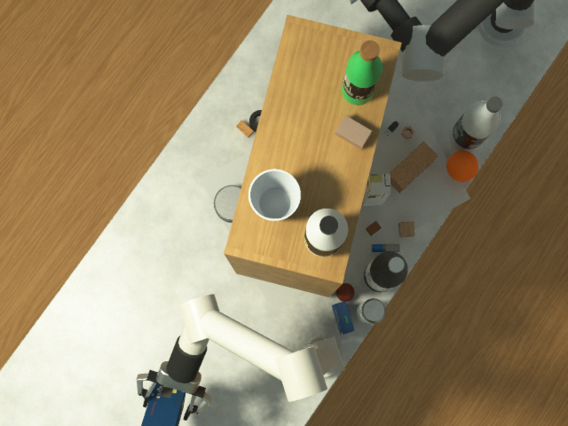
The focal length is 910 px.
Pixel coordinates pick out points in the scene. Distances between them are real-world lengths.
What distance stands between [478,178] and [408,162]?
2.520 feet

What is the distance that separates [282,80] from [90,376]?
849 mm

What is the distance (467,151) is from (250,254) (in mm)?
702

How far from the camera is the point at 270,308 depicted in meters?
2.088

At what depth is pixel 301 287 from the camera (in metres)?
2.012

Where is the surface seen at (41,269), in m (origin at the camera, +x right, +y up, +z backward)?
(-0.728, -0.169, -2.732)

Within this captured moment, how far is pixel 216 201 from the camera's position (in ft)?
6.847

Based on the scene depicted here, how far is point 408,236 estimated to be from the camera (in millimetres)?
2103

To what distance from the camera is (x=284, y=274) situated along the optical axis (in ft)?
5.763

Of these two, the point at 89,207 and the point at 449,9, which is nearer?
the point at 449,9

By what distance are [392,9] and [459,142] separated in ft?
1.276

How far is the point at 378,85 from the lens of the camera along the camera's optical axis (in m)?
1.676

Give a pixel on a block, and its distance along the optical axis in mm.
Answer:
(353, 132), 1638 mm

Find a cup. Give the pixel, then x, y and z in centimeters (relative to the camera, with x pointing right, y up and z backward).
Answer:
(274, 194), at (-1.7, 3.3, -164.2)

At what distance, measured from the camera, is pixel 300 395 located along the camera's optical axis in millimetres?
1458

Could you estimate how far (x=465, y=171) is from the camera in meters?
2.070

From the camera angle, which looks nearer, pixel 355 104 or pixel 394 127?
pixel 355 104

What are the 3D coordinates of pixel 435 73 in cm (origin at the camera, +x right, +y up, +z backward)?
(30.4, 28.1, -183.0)

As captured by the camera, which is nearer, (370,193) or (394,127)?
(370,193)
